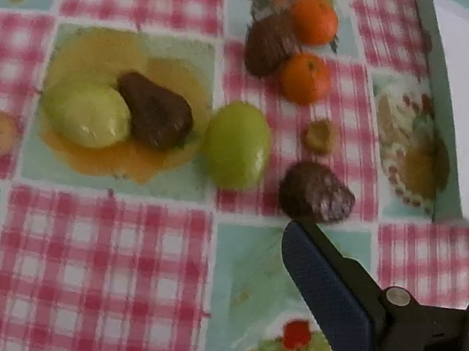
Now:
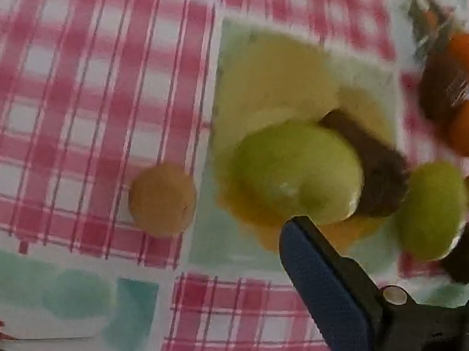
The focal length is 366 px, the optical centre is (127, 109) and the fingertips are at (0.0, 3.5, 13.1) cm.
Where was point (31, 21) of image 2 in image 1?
out of view
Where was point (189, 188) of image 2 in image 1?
[22, 130]
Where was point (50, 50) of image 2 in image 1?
out of view
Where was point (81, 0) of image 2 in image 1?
out of view
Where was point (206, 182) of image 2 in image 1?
[34, 126]
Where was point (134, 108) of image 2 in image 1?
out of view
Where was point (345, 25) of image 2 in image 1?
[167, 12]
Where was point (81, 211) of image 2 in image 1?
out of view
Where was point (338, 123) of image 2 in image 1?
[126, 80]
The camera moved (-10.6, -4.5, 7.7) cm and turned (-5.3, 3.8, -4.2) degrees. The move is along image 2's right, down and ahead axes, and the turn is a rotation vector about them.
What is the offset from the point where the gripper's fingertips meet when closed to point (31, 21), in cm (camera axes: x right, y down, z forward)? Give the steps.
Match in image 1: out of view, so can't triangulate
Depth ≈ 16.0 cm
Right of the camera ≈ -4.4 cm
Down from the camera ≈ -4.1 cm
Offset = (right, down, depth) - fingertips = (-4.4, -4.1, 16.0) - (0.0, 3.5, 13.1) = (-4.4, -7.6, 2.9) cm
Would closing now pinch that exact spot? no
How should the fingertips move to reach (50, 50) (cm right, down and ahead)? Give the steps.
Match in image 1: out of view, so can't triangulate
Depth ≈ 15.6 cm
Right of the camera = (x - centre x) · depth / focal length = (50 - 127) · 15.6 / 366 = -3.3 cm
Down from the camera = (y - centre y) · depth / focal length = (50 - 109) · 15.6 / 366 = -2.5 cm
Offset = (right, down, depth) - fingertips = (-3.3, -2.5, 15.6) - (0.0, 3.5, 13.1) = (-3.3, -6.0, 2.5) cm
Would closing now pinch that exact spot? no
